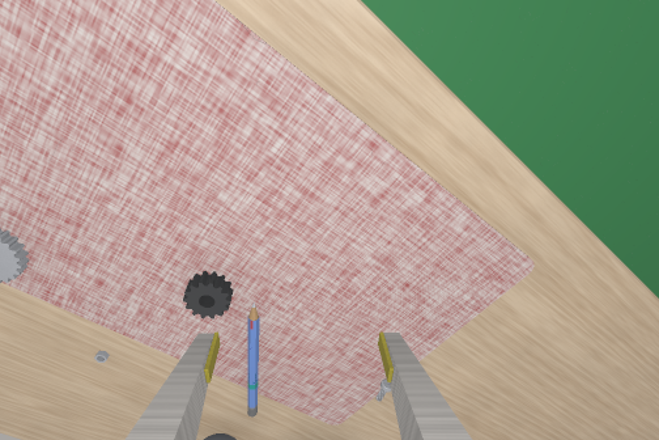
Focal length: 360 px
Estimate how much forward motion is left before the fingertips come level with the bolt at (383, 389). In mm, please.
117 millimetres
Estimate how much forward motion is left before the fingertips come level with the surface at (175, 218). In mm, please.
120 millimetres
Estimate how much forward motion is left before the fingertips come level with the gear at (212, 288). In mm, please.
106 millimetres
